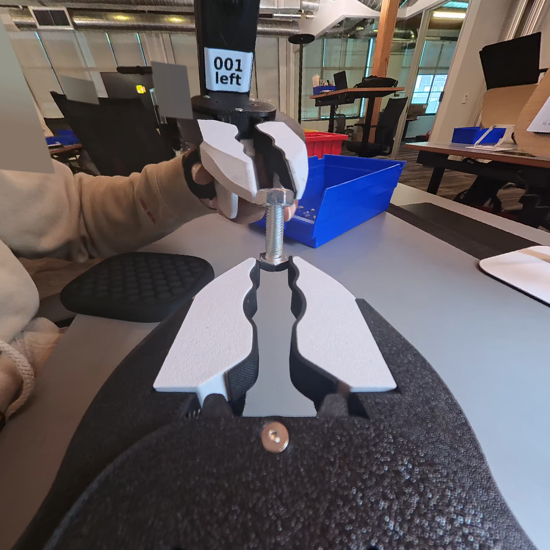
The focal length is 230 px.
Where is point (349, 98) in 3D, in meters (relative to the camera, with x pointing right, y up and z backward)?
(0.925, 2.201, -2.871)

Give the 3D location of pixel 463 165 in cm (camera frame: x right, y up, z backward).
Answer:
(135.2, 78.5, -165.8)

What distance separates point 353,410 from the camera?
6.3 centimetres

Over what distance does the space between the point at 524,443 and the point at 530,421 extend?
0.068 ft

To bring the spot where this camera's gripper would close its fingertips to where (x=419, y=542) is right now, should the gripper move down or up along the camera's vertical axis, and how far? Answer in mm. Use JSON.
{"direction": "down", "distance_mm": 51}

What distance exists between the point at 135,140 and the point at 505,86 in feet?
7.051

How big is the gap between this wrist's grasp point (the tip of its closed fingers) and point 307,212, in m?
0.391

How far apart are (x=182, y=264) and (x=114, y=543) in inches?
12.41

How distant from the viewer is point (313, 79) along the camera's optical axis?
11.043 feet

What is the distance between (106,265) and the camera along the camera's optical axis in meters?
0.331

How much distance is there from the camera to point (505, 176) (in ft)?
4.543

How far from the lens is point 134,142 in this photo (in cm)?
105.8

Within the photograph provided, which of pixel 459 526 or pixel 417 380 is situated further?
pixel 417 380

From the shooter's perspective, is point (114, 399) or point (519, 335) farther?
point (519, 335)

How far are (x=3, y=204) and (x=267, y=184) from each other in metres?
0.304

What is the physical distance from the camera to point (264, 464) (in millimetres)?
46

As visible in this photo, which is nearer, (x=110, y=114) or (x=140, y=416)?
(x=140, y=416)

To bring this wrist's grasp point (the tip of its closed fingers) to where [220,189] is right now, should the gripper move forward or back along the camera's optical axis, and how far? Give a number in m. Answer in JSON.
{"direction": "forward", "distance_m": 0.031}

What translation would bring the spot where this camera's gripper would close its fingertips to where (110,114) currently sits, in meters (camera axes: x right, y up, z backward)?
(-0.709, 0.684, -0.852)

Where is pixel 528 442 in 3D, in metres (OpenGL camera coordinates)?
(0.174, -0.115, -0.158)

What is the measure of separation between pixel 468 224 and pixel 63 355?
0.660 meters

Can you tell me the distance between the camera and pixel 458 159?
191.3 cm

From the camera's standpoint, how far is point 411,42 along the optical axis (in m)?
4.937

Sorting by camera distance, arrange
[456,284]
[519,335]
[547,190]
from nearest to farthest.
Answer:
1. [519,335]
2. [456,284]
3. [547,190]

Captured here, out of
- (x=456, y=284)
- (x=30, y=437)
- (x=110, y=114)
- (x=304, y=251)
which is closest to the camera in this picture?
(x=30, y=437)

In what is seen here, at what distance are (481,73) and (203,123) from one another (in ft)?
19.369

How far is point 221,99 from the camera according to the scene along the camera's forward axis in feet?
0.639
